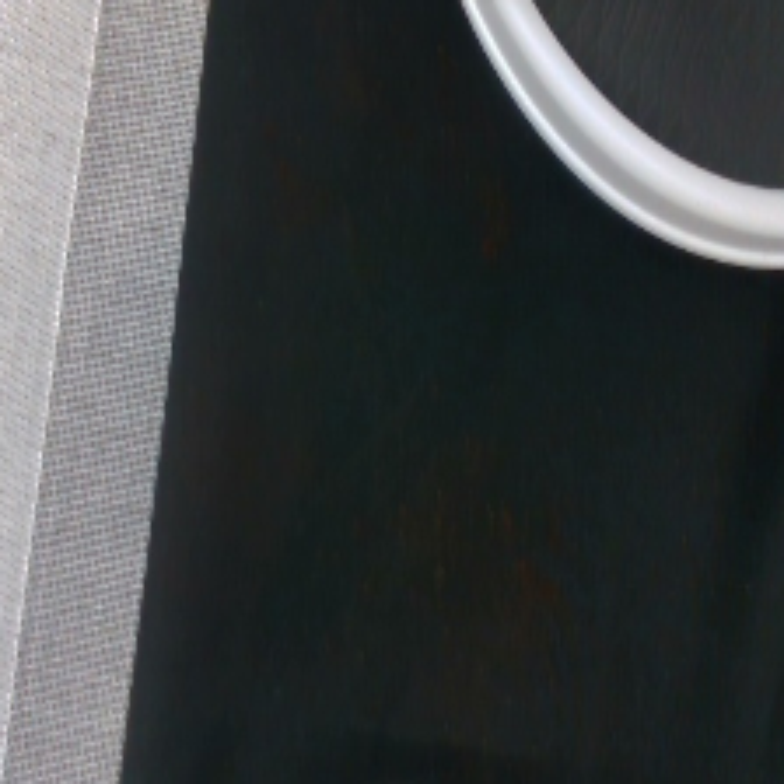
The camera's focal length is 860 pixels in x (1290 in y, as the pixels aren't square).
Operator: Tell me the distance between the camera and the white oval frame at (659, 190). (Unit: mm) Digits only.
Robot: 345
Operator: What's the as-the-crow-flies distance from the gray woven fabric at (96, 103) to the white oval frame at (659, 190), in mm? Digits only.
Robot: 224
